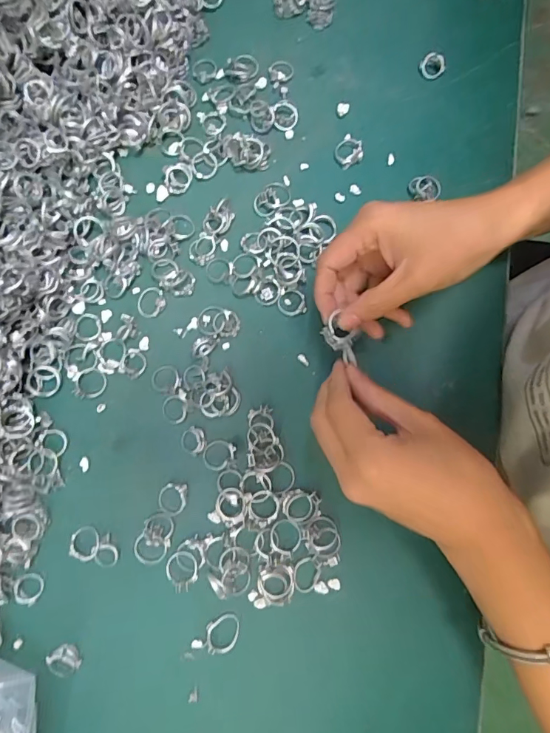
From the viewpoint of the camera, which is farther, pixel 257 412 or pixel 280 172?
pixel 280 172

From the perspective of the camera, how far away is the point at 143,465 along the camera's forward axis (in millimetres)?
317

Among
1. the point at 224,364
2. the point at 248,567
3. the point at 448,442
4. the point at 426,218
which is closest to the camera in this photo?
the point at 448,442

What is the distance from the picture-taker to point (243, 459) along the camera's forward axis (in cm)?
31.8

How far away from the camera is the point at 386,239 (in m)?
0.262

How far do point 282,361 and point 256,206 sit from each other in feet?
0.412

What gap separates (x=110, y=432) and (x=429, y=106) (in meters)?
0.366

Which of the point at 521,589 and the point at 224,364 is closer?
the point at 521,589

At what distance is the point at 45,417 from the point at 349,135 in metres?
0.320

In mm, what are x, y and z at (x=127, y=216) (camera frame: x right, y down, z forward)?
(-115, -117, 352)

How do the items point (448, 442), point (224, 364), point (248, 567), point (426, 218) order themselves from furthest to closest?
point (224, 364)
point (248, 567)
point (426, 218)
point (448, 442)

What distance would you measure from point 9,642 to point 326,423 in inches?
9.82

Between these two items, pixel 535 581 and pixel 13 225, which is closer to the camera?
pixel 535 581

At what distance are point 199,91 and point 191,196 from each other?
0.317 ft

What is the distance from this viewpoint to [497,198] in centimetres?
26.8

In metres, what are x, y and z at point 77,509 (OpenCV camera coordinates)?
(-0.136, 0.099, 0.311)

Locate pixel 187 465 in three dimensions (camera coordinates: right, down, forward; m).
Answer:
(-0.061, 0.069, 0.315)

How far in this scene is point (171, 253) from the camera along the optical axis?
345 millimetres

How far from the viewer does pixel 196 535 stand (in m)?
0.306

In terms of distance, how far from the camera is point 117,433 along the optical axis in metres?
0.321

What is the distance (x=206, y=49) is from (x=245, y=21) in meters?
0.046

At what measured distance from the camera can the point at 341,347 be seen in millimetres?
295

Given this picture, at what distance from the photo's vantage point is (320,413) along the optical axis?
25.5 cm
